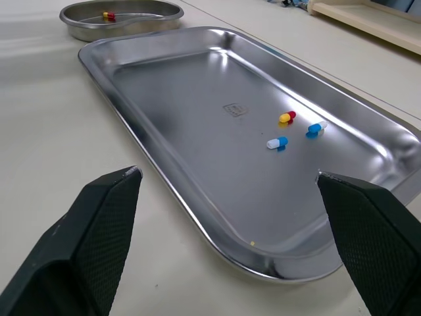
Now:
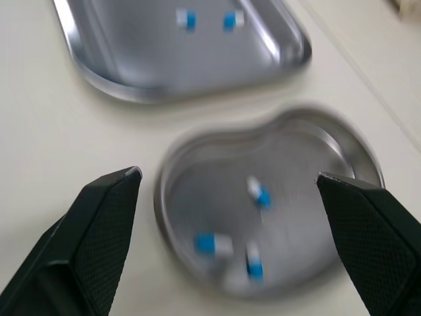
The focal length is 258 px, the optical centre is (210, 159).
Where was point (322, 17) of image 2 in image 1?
[386, 100]
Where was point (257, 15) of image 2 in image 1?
[335, 118]
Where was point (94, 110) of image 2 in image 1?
[244, 304]
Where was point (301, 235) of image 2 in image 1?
out of view
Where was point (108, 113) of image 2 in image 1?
[263, 302]
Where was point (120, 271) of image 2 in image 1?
on the gripper
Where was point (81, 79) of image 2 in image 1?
[209, 258]
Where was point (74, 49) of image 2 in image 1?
[209, 231]
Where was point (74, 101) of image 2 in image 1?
[215, 297]
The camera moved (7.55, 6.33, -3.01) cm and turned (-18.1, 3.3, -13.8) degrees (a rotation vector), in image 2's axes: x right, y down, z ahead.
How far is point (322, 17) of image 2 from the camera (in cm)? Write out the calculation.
Match in image 1: (386, 100)
Lens distortion: small
With the camera's turn undone = (386, 100) rotated by (18.1, -3.3, 13.8) degrees = (401, 58)
Shift in x = 401 − 322 = 79 px
Pixels from centre = 401 − 210 = 191 px
Depth = (focal length × move right − pixels from centre × move ahead) / shift = (258 × 7.55 − 191 × (-3.01)) / 79 = (1947.9 − (-574.91)) / 79 = 2522.81 / 79 = 31.9 cm
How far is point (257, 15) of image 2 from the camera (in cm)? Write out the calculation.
Match in image 1: (335, 118)
Lens distortion: small
With the camera's turn undone = (335, 118) rotated by (18.1, -3.3, 13.8) degrees = (344, 63)
Shift in x = 344 − 257 = 87 px
Pixels from centre = 344 − 210 = 134 px
Depth = (focal length × move right − pixels from centre × move ahead) / shift = (258 × 7.55 − 134 × (-3.01)) / 87 = (1947.9 − (-403.34)) / 87 = 2351.24 / 87 = 27.0 cm
